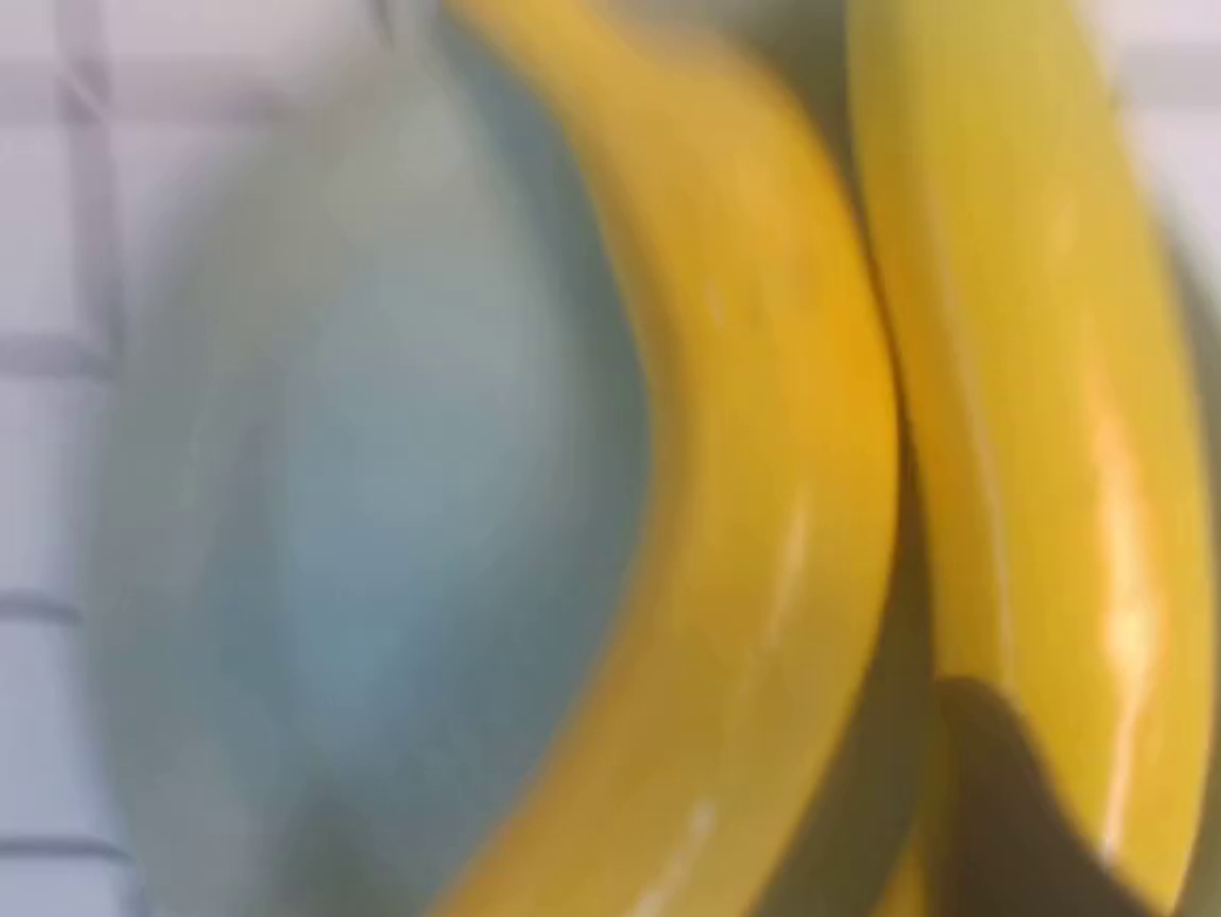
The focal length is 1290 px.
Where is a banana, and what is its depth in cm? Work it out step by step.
Pixel: (1043, 356)
Edge pixels: (922, 471), (1197, 427)
Apparent size = √((1197 - 922)² + (471 - 427)²) = 278 px
Real size ≈ 4.0 cm
Depth = focal length × real size / apparent size = 1290 × 4.0 / 278 = 18.6 cm
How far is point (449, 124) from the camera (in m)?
0.212
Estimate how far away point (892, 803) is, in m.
0.219
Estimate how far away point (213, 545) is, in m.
0.221
